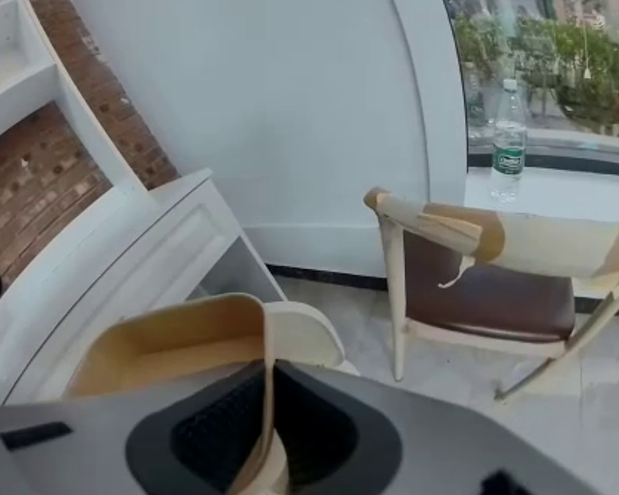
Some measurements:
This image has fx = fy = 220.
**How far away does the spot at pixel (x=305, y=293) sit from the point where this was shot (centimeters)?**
about 109.3 cm

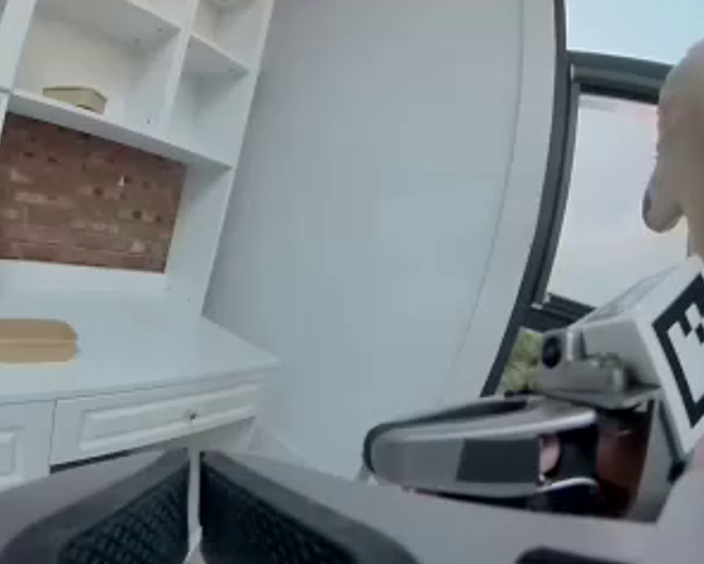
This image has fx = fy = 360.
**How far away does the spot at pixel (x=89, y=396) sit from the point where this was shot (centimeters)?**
about 47.6 cm

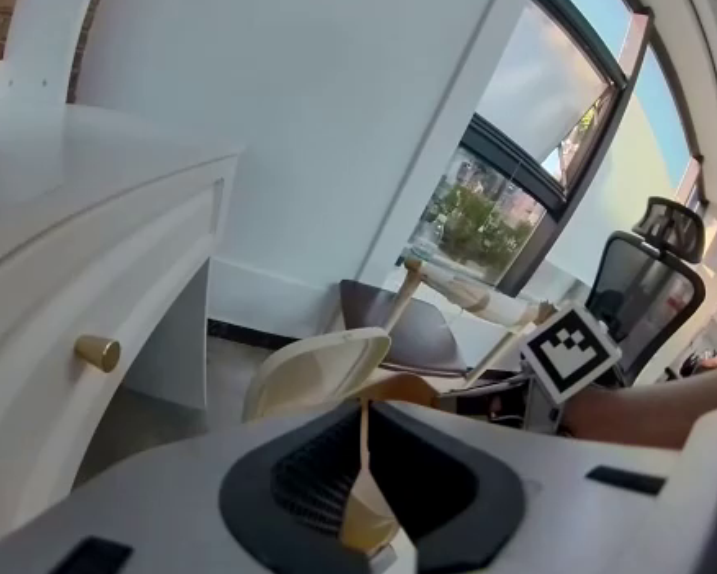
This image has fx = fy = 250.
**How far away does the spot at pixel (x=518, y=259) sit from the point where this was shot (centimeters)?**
about 136.5 cm

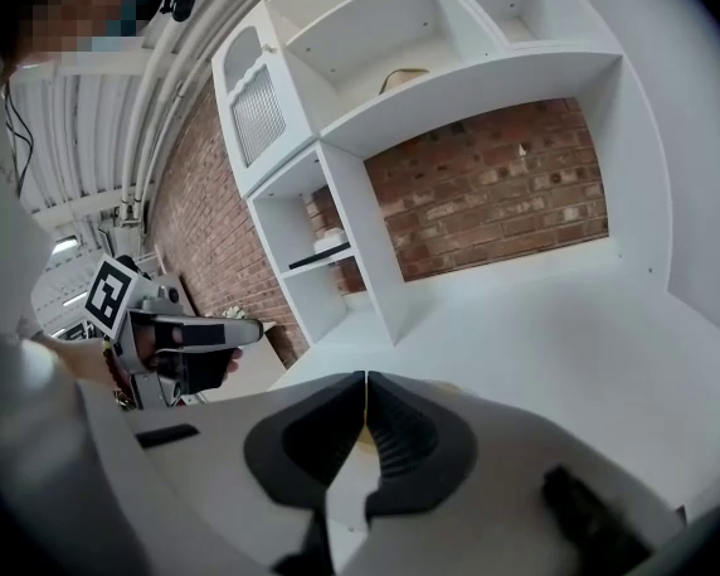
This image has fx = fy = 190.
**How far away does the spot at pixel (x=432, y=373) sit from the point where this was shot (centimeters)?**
about 33.3 cm

